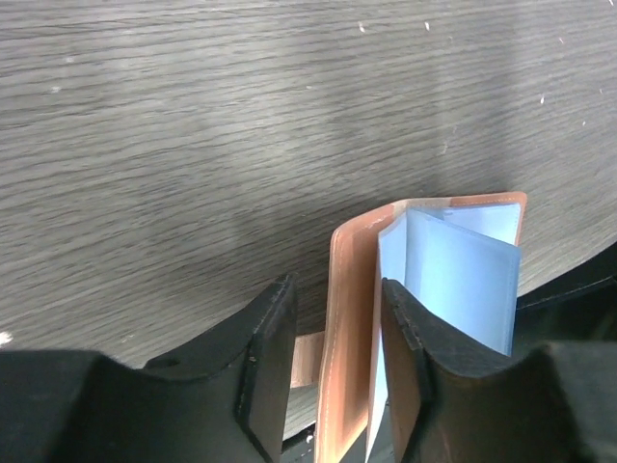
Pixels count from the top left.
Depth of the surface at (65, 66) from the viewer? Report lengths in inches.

Close to 4.9 inches.

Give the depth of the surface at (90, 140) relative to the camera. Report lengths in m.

0.132 meters.

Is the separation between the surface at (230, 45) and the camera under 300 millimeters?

Yes

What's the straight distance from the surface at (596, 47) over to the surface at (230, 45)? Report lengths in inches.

8.9 inches

